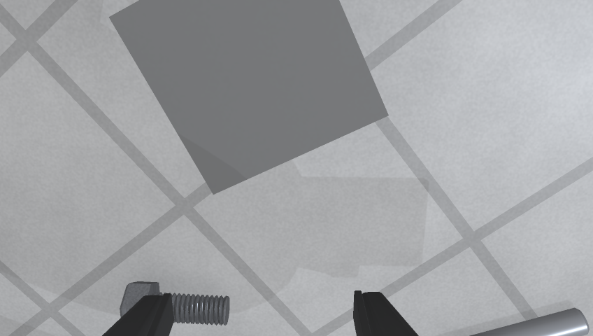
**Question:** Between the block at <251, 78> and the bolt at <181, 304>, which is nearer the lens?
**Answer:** block

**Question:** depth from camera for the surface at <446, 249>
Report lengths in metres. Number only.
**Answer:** 0.13

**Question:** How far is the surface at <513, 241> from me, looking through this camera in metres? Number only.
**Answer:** 0.12

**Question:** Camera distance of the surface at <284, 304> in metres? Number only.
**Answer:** 0.13

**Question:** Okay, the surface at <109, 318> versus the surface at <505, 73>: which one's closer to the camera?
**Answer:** surface at <505, 73>

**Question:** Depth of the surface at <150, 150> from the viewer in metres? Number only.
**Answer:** 0.12

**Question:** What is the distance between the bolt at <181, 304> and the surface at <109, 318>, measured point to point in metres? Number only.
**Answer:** 0.03

